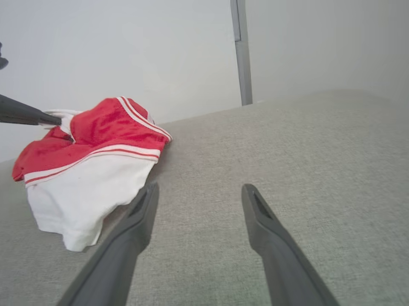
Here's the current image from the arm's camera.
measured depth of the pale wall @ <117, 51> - 52 cm
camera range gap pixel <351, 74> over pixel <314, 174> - 38 cm
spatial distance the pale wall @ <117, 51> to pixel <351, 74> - 64 cm
